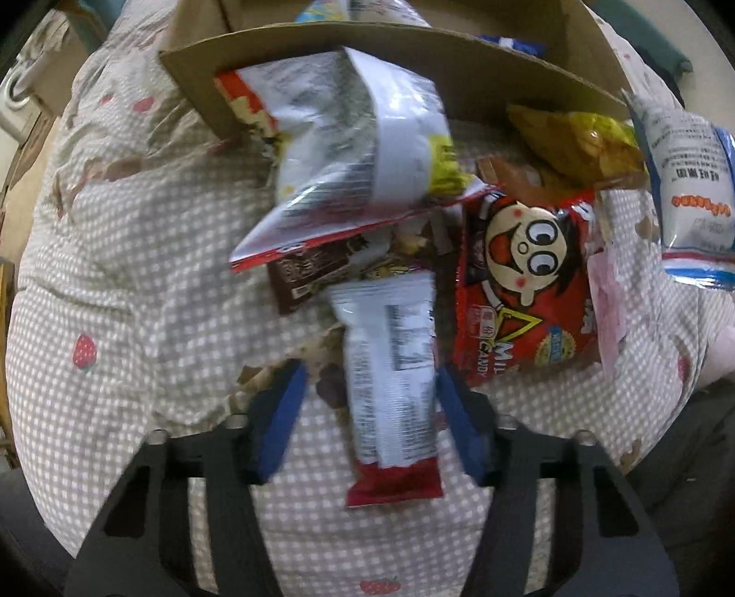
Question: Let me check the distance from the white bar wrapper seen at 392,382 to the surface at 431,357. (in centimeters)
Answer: 1.9cm

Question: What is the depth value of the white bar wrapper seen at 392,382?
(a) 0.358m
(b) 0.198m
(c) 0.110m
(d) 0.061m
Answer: c

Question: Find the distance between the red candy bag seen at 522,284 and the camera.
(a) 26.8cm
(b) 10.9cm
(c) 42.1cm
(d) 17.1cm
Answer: b

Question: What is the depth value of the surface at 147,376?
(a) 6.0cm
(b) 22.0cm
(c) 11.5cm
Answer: c

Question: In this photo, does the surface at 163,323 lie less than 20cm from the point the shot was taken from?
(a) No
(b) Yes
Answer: b

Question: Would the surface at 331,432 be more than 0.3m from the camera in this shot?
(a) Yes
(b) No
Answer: b

